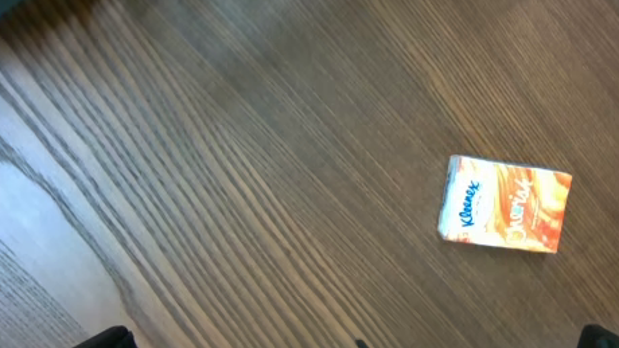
Between the orange tissue pack at (505,204) and the spot at pixel (415,250), the distance is 2.6 inches.
Along the camera's viewing axis, the orange tissue pack at (505,204) is 9.9 inches out.
The depth of the spot at pixel (176,225) is 11.3 inches.
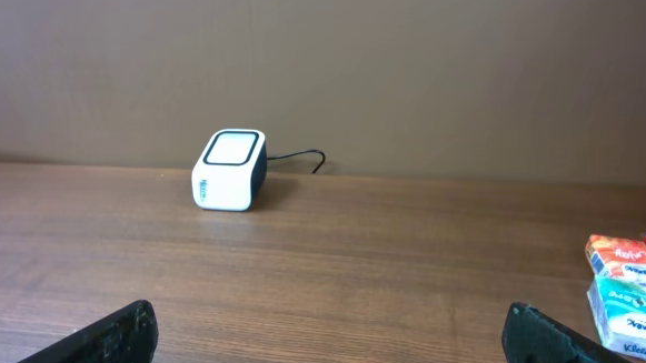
Between the spot at pixel (73,57) and the spot at pixel (644,214), the distance is 36.5 inches.
Along the camera's viewing axis, the spot at pixel (73,57) is 24.9 inches out.
The depth of the spot at pixel (126,224) is 19.7 inches.
